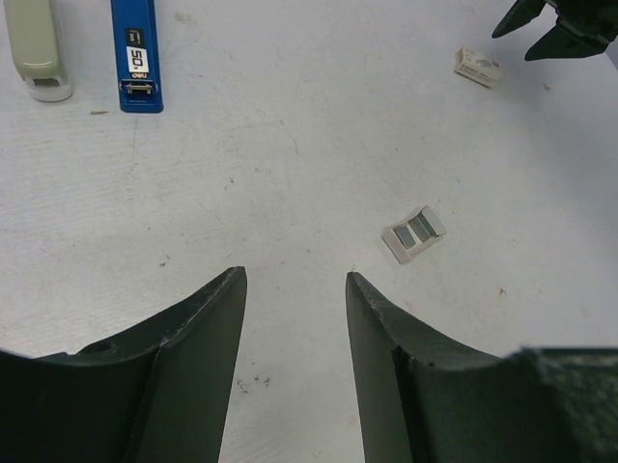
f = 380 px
The distance from the fingertips to the small white box at (475,67) is 40 centimetres.
